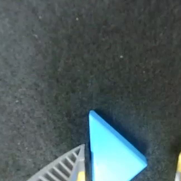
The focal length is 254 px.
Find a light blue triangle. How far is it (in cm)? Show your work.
Location: (110, 159)
Opposite edges: (91, 159), (144, 156)
Size in pixels = sqrt((144 - 91)^2 + (159 - 156)^2) = 53 px
Real size: about 2.4 cm
Distance from the camera = focal length * real size / size in pixels = 254 * 2.4 / 53 = 11.5 cm
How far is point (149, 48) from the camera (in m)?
0.101
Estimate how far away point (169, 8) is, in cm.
9.5
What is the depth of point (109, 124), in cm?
11.3
